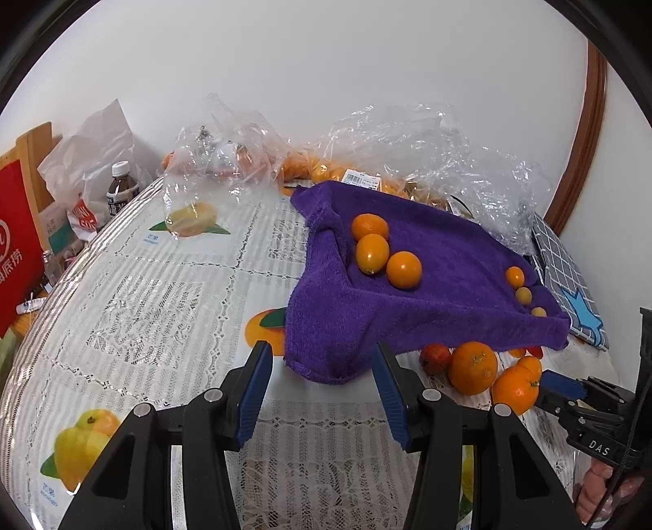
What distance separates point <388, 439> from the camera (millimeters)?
124 mm

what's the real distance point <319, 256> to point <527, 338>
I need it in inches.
9.4 in

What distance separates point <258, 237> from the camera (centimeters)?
24.2 cm

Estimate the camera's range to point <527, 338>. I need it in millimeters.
200 mm

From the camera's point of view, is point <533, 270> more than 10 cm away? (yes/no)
yes

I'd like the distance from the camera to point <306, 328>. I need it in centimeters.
15.8 cm

